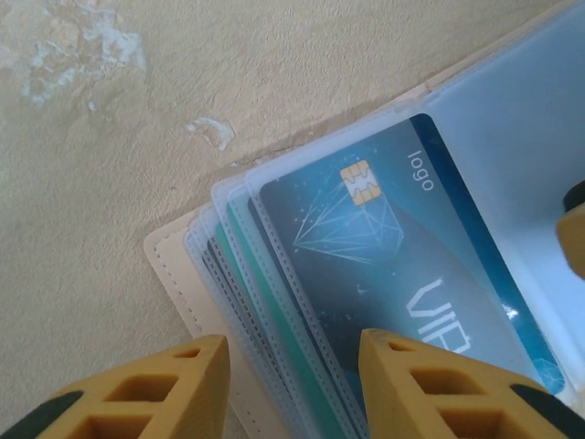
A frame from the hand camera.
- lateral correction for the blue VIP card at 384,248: Right.
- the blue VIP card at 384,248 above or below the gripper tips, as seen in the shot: Above.
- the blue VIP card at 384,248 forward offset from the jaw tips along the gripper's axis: 0.016 m.
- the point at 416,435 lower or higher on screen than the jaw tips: Lower.
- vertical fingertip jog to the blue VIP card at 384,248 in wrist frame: Up 0.021 m.
